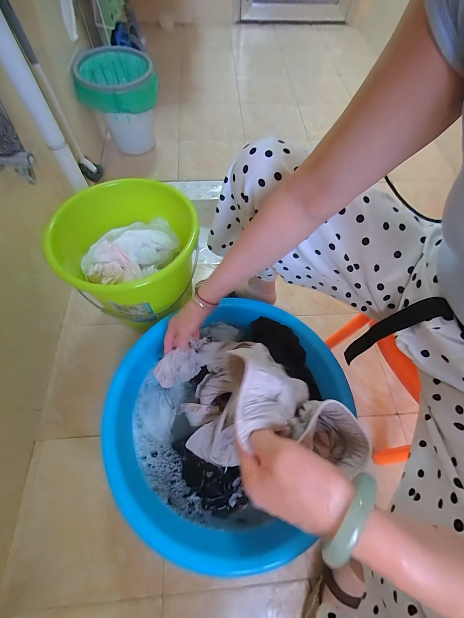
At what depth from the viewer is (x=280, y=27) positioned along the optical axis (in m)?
1.686

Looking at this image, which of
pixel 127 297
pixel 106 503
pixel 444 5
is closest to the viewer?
pixel 444 5

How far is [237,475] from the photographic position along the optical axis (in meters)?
0.543

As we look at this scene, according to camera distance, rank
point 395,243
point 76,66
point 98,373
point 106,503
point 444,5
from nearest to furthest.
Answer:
point 444,5 → point 395,243 → point 106,503 → point 98,373 → point 76,66

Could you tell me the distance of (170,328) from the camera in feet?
1.607

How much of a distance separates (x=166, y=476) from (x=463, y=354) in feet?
1.792

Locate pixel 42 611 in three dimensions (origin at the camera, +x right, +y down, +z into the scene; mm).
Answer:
(-363, 581, 509)

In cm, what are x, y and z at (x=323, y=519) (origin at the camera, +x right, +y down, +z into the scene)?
(6.4, 14.7, 18.6)

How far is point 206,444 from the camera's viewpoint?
1.814ft

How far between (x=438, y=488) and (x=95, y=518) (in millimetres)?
650

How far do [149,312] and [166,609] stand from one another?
0.593 m

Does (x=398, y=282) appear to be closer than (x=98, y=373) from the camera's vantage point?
Yes

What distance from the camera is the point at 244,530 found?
0.499 m

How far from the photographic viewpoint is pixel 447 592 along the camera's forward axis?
159 millimetres

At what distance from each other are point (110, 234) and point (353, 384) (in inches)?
29.67

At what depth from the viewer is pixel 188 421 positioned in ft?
1.967

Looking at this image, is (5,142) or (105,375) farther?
(105,375)

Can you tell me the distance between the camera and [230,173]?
450 mm

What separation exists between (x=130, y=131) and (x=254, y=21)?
4.470ft

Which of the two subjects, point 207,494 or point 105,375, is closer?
point 207,494

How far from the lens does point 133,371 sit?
2.003 feet

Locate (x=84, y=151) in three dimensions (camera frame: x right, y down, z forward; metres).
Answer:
(-0.578, -0.618, 1.043)

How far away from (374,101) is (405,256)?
0.857 feet
